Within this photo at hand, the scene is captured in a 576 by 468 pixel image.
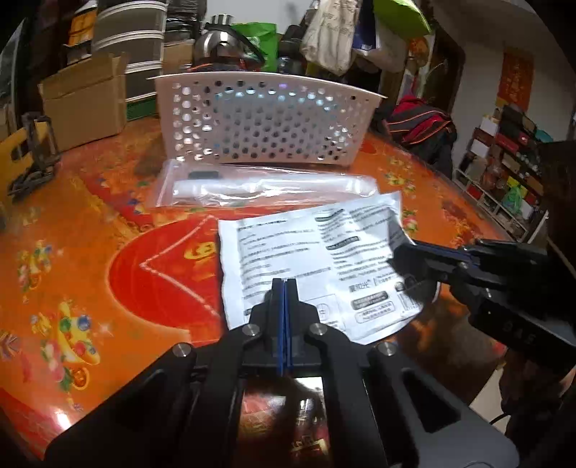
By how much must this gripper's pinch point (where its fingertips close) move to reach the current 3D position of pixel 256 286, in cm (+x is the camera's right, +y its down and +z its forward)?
(-1.5, 0.1, 0.1)

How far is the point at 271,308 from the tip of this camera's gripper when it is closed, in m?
0.034

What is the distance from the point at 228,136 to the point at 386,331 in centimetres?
24.3

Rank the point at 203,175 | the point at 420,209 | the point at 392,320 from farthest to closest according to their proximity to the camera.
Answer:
1. the point at 420,209
2. the point at 203,175
3. the point at 392,320

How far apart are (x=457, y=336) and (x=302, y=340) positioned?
0.493 ft

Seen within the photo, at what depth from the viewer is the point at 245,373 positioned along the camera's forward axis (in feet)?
0.216

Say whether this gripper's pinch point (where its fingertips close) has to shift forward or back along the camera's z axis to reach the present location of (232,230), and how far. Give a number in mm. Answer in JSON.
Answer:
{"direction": "forward", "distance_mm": 37}

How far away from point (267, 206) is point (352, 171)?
16.7 centimetres

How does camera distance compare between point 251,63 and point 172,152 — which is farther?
point 251,63

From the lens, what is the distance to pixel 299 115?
0.233 metres

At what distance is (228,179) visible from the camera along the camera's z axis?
21.9cm

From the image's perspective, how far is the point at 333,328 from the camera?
0.079m

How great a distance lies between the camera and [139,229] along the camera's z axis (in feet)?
0.561

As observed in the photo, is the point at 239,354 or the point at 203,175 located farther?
the point at 203,175

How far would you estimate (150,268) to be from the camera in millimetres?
144

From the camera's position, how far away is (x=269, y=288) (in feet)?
0.425

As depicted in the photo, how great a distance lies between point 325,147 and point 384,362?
0.890 feet

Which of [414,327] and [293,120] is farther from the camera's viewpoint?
[293,120]

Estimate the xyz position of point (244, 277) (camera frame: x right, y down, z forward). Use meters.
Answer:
(-0.024, 0.032, 0.139)

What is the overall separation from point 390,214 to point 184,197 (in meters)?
0.185

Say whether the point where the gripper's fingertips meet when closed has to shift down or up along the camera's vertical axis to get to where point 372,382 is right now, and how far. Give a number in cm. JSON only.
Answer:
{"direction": "down", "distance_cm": 1.8}

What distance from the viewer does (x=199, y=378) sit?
0.193ft

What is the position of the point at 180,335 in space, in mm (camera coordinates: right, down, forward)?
(-61, 65, 112)

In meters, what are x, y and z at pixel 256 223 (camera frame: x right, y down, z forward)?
(-0.019, -0.003, 0.167)

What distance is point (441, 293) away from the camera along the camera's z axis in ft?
0.514

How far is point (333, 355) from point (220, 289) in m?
0.097

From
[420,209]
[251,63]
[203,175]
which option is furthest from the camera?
[251,63]
